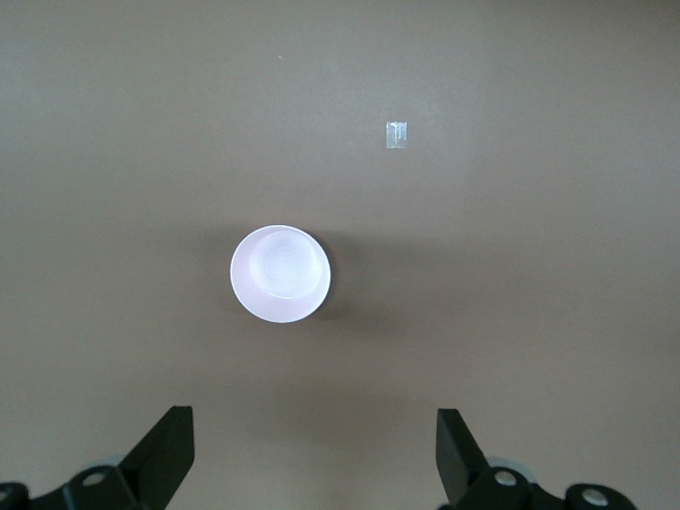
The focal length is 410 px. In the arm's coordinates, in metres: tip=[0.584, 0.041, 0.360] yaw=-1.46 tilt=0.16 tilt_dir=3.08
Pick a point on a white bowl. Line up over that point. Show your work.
White bowl: pixel (279, 265)
Where the gripper would land: (343, 236)
Gap right in the image ≈ -0.083 m
Gap up in the image ≈ -0.037 m
Image right, in the arm's axes = (cos(yaw), sin(yaw)) = (cos(-1.46), sin(-1.46)) = (0.111, -0.994)
Image up, in the arm's axes = (-sin(yaw), cos(yaw)) = (0.994, 0.111)
Move = gap right · image right + gap up · image up = -0.083 · (0.111, -0.994) + (-0.037) · (0.994, 0.111) = (-0.046, 0.078) m
Goal = tip + move = (0.584, 0.041) + (-0.046, 0.078) = (0.538, 0.119) m
Length of the move = √((-0.046)² + 0.078²) = 0.091 m
Lined up to begin with (within 0.02 m)? 0.091 ≥ 0.02, so no
